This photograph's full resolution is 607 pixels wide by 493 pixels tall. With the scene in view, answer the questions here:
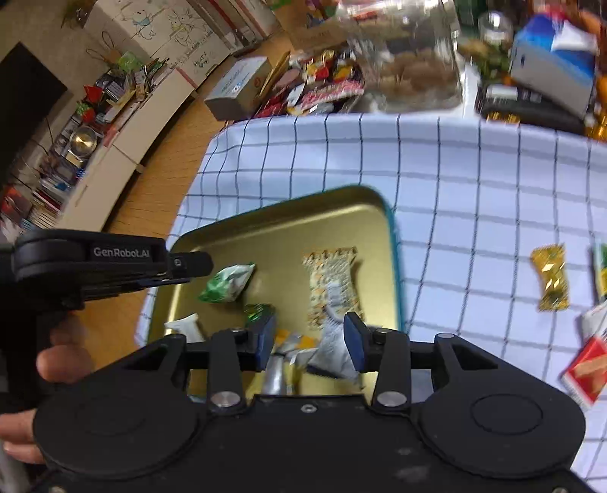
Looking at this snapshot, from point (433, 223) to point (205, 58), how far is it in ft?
8.228

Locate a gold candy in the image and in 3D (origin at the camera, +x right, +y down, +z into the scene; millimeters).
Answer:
[550,277], at (187, 22, 160)

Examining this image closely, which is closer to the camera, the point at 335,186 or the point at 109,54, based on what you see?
the point at 335,186

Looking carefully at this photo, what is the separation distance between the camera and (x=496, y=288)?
19.4 cm

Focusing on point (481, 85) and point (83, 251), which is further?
point (481, 85)

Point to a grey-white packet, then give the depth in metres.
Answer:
(336, 353), 0.212 metres

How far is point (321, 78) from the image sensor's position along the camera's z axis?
38.2cm

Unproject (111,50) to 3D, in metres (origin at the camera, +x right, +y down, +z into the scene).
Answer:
(-1.630, -1.630, 1.437)

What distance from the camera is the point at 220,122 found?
130.6 cm

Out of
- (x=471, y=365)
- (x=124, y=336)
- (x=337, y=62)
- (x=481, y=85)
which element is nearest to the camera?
(x=471, y=365)

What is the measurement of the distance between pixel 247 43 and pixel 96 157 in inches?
59.18

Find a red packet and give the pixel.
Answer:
(586, 370)

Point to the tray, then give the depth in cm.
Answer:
(273, 228), 33.1 cm

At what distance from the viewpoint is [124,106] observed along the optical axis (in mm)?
1491

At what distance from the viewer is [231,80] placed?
0.425m

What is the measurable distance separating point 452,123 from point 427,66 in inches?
3.77

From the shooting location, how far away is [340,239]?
0.926ft

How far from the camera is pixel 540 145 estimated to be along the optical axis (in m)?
0.186

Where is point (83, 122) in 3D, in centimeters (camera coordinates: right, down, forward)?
(-176.1, -98.6, 149.5)

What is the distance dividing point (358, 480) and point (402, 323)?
0.583ft

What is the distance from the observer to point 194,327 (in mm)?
309
